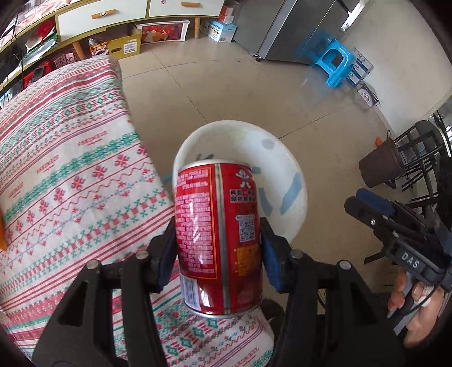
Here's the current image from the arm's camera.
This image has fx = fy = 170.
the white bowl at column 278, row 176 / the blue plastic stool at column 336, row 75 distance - 1.698 m
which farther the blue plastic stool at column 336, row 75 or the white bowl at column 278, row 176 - the blue plastic stool
